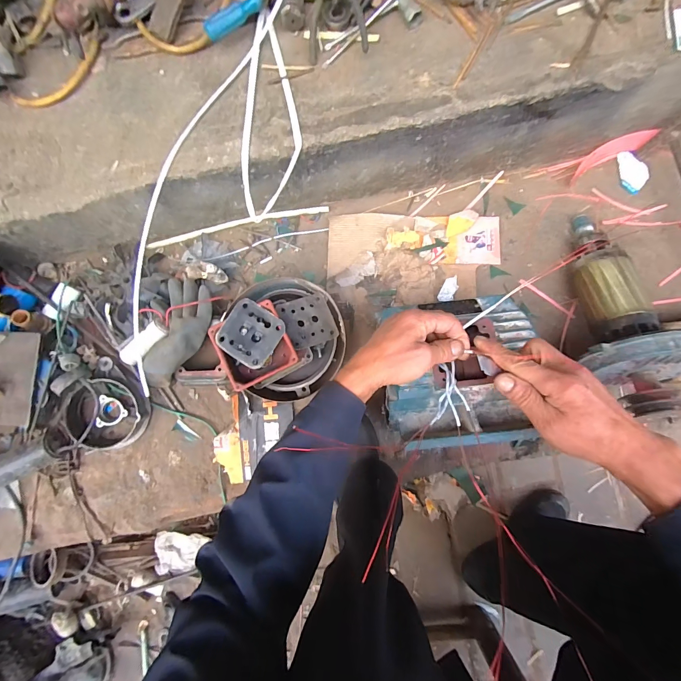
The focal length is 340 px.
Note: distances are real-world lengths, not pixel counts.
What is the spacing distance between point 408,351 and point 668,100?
2.113 feet

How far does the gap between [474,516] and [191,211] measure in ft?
2.70

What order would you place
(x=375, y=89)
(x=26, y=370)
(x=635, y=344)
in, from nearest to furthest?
(x=635, y=344)
(x=375, y=89)
(x=26, y=370)

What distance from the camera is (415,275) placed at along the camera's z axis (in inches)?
24.56

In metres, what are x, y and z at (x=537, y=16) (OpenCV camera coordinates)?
(0.286, -0.469, 0.492)

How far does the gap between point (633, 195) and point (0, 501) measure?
1.31 m

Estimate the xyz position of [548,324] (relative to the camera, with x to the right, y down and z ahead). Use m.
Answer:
(0.371, -0.029, 0.605)

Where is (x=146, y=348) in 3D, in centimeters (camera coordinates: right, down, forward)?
(-32.7, 1.4, 57.3)

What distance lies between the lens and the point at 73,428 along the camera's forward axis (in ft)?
2.00

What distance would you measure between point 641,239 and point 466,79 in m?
0.44

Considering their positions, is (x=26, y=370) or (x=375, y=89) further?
(x=26, y=370)

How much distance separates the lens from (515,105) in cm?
49.4

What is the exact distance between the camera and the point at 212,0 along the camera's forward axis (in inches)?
20.13

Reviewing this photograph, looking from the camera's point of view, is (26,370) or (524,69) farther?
(26,370)

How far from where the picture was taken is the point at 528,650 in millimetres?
700

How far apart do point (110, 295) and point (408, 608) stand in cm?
68.5

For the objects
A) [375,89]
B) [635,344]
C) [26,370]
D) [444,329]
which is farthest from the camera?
[26,370]

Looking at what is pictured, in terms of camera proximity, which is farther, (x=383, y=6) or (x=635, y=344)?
(x=383, y=6)

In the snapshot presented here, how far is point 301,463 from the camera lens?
0.33 meters

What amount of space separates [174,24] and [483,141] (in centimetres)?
49.2

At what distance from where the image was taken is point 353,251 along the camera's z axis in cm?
63.0

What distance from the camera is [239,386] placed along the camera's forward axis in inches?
20.06

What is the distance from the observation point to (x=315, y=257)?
644mm
